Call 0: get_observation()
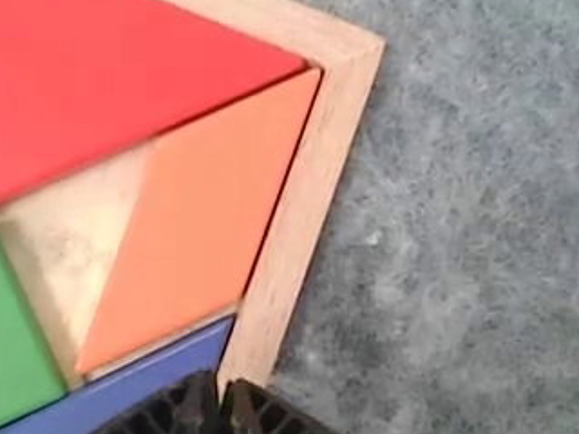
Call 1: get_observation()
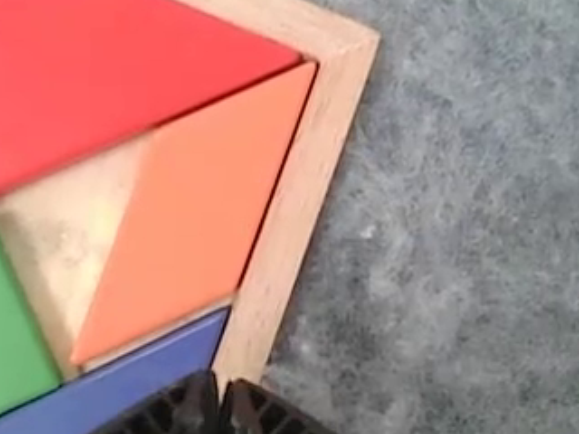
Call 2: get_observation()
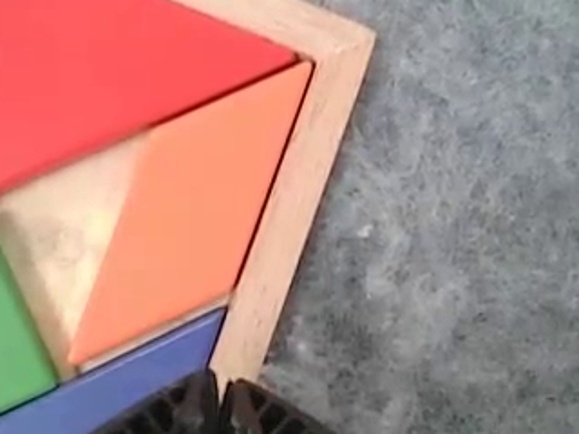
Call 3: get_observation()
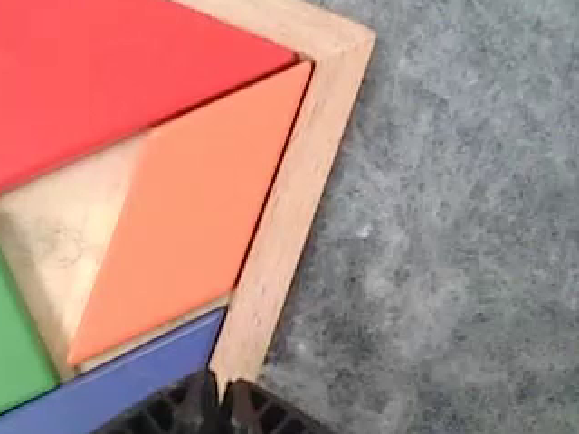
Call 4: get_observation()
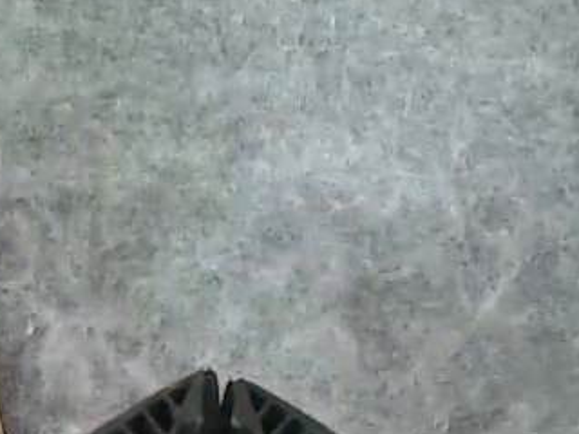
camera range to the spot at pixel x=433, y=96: 21.1 centimeters
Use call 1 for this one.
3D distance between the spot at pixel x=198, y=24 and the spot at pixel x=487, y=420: 10.2 centimeters
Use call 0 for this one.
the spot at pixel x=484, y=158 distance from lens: 17.7 centimeters
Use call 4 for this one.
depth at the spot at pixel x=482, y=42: 21.4 centimeters
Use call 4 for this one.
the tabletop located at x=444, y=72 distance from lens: 21.2 centimeters
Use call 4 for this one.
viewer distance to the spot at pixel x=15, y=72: 21.5 centimeters
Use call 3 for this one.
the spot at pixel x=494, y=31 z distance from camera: 18.1 centimeters
